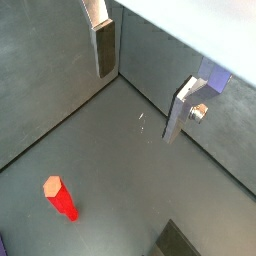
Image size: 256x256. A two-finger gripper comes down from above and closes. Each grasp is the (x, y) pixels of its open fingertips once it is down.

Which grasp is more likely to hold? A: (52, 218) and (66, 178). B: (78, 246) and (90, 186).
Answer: A

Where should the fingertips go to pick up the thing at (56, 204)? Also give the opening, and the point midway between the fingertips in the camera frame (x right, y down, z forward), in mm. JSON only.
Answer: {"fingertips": [[46, 213], [73, 182]], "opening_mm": 44, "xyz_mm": [-90, 71, 216]}

